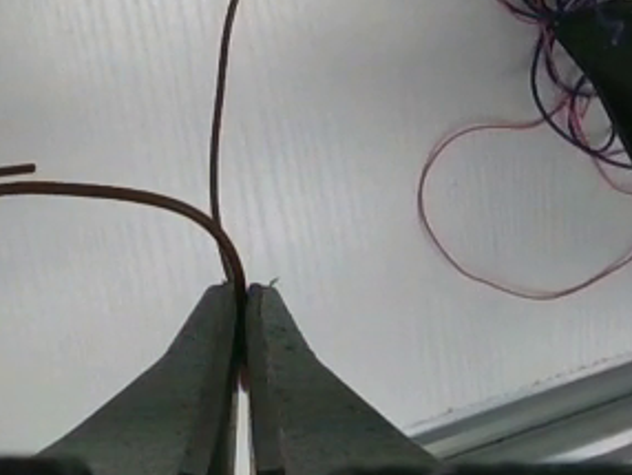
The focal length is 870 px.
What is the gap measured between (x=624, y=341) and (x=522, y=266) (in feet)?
0.253

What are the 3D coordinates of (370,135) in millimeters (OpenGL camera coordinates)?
(18, 39, -332)

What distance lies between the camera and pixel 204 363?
0.333 ft

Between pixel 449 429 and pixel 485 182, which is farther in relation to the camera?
pixel 449 429

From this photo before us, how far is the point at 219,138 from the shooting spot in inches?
12.17

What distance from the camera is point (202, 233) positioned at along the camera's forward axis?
31.9 centimetres

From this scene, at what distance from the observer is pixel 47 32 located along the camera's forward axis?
0.899ft

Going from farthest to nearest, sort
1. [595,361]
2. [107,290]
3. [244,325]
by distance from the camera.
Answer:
[595,361], [107,290], [244,325]

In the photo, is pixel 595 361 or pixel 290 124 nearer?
pixel 290 124

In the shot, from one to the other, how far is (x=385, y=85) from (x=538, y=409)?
17.9cm

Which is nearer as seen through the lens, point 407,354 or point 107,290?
point 107,290

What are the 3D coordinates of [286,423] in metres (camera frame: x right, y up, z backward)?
(-0.004, -0.018, -0.084)

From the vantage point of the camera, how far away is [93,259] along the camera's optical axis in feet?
1.000

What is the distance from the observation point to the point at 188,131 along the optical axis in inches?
11.97

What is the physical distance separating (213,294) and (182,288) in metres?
0.191

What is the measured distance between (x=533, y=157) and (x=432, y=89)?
0.059 m

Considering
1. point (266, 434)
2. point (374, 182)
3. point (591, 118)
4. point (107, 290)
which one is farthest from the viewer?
point (591, 118)

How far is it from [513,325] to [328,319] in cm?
9.2

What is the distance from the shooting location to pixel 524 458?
0.416 meters

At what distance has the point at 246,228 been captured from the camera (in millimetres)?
324

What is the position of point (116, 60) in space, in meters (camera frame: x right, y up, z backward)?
(-0.071, 0.060, -0.286)

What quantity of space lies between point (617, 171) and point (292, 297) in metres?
0.158

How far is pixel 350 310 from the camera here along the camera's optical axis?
0.354 m
